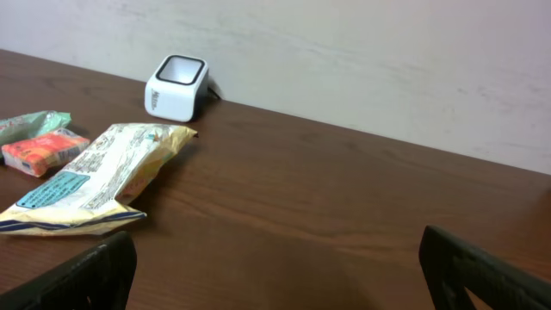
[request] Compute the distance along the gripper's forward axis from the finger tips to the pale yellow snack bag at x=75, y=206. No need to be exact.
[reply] 13 cm
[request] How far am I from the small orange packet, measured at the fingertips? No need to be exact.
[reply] 35 cm
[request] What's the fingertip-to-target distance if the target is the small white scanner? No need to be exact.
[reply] 45 cm
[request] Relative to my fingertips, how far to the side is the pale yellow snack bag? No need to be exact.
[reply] 18 cm left
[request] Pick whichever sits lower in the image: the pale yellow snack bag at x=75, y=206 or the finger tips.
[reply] the finger tips
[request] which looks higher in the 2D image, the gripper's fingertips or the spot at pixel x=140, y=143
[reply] the spot at pixel x=140, y=143
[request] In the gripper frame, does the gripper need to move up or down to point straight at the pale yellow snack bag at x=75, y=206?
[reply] down
